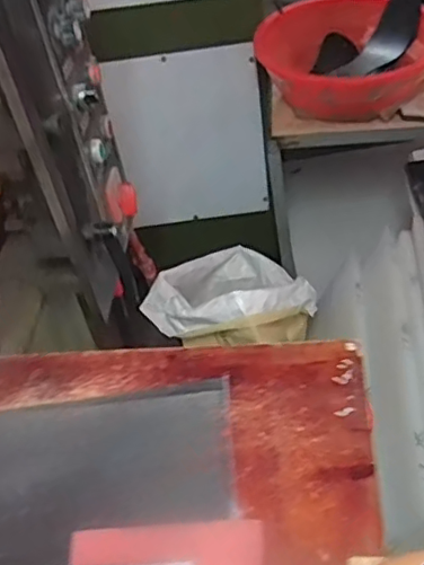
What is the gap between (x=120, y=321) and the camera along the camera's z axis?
1.232m

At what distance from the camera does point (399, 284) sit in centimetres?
113.0

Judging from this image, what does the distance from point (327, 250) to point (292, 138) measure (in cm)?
34.6

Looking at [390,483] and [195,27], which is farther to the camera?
[195,27]

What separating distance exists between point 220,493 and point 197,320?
0.650 m

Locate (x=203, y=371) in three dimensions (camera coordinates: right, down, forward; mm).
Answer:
(-9, 93, 656)

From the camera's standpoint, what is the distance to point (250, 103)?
65.50 inches

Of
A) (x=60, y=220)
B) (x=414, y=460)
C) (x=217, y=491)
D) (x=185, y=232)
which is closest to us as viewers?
(x=217, y=491)

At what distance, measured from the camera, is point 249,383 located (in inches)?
24.93

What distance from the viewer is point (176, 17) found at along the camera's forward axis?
5.005ft

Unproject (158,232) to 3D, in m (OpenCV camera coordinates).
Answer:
(-0.156, -0.144, 1.908)

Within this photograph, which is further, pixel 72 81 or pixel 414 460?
pixel 414 460

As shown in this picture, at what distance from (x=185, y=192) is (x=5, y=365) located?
120.2cm

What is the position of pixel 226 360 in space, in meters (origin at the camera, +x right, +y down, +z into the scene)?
(0.015, 0.082, 0.663)

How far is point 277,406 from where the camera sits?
1.986 feet

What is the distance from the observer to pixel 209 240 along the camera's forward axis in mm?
1902

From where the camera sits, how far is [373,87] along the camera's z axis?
52.95 inches

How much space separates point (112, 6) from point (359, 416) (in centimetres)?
123.3

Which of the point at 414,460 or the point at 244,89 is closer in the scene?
the point at 414,460

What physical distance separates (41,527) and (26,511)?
0.023 m

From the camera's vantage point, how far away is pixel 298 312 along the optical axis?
1236 millimetres

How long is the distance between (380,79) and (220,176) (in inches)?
23.00

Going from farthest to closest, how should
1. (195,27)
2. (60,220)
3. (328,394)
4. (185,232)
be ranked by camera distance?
(185,232)
(195,27)
(60,220)
(328,394)
